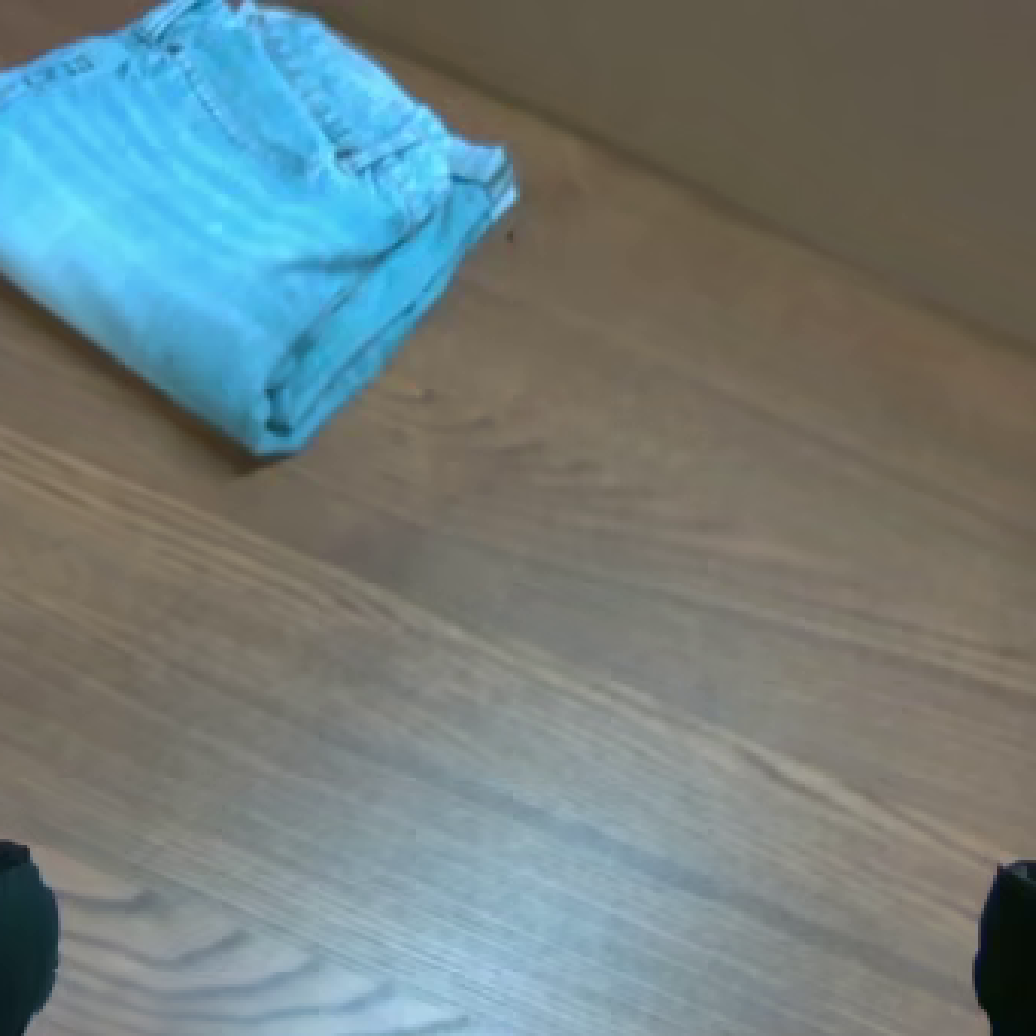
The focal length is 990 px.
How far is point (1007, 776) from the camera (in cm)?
51.6
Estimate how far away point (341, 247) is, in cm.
48.8
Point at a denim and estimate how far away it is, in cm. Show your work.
Location: (198, 177)
Opposite edges: (40, 60), (411, 329)
Apparent size = √((411 - 40)² + (329 - 60)²) = 458 px
Physical size ≈ 23.9 cm
Distance = focal length × physical size / apparent size = 990 × 23.9 / 458 = 51.7 cm
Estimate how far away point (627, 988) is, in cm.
41.1
